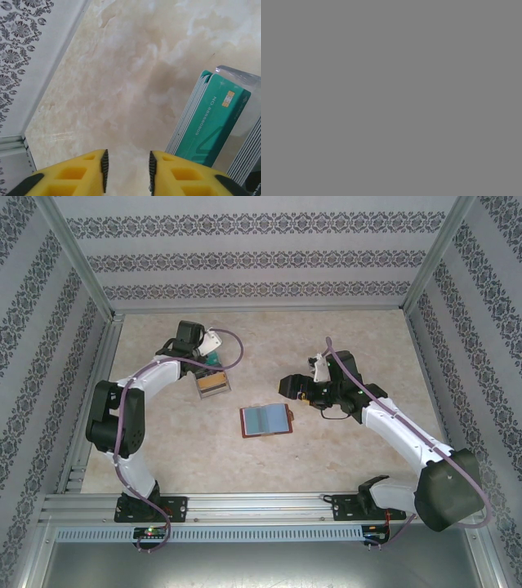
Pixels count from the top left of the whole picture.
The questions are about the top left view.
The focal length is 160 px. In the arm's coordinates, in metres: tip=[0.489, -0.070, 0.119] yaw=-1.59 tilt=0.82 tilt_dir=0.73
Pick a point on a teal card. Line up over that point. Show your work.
Teal card: at (212, 123)
Spot straight below the gripper: (183, 139)
Offset right in the image: about 0.039 m
Offset up in the image: about 0.020 m
Image right, in the arm's axes = (cos(yaw), sin(yaw)) = (cos(-1.59), sin(-1.59)) = (-0.019, -1.000)
Image up, in the arm's axes = (-sin(yaw), cos(yaw)) = (1.000, -0.019)
Move = offset right * image right + offset up * image up = 0.039 * (-0.019, -1.000) + 0.020 * (1.000, -0.019) = (0.019, -0.039) m
Goal = tip + move = (0.489, -0.070) + (0.019, -0.039) = (0.508, -0.109) m
Distance to move = sqrt(0.019^2 + (-0.039)^2) = 0.043 m
Lined up before moving (within 0.02 m)? 0.043 >= 0.02, so no
